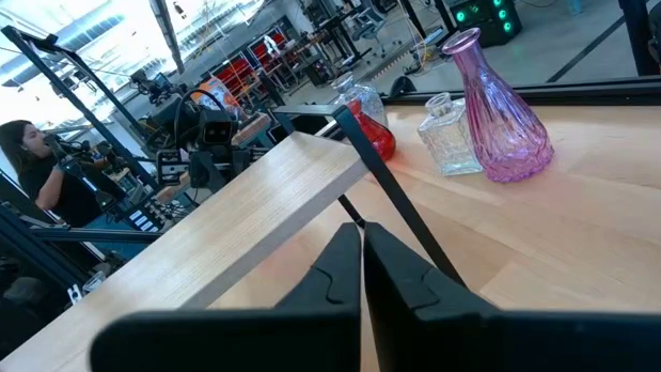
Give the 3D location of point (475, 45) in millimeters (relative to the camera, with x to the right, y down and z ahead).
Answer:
(129, -124, 308)

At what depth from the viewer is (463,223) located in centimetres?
34.1

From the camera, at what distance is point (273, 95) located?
11.601 ft

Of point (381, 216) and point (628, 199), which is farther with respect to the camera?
point (381, 216)

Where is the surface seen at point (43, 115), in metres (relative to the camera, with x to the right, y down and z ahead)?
(-2.703, -0.657, 3.190)

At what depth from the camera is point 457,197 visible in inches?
14.89

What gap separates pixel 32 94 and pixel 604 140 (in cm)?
421.5

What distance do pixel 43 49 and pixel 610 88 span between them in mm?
2834

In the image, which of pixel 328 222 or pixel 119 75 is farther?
pixel 119 75

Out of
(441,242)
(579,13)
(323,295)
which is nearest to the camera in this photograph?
(323,295)

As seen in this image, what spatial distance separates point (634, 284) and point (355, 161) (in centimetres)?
18.8

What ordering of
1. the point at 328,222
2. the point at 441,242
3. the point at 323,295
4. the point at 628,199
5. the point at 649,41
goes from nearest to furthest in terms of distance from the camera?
the point at 323,295, the point at 628,199, the point at 441,242, the point at 328,222, the point at 649,41

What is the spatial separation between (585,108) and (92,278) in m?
0.842

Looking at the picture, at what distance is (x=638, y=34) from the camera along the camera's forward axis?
113.7 cm

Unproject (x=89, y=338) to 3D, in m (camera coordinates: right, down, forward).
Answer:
(-0.174, 0.110, 0.245)

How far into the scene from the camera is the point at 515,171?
1.129ft

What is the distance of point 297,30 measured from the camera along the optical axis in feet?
12.119

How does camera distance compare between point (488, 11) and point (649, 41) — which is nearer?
point (649, 41)

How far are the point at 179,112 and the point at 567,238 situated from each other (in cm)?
54.1

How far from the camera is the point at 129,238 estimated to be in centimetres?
69.4

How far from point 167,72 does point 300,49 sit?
1.433 m

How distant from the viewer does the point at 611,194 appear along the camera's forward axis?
0.274 meters

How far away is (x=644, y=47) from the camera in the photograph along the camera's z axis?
3.728 feet
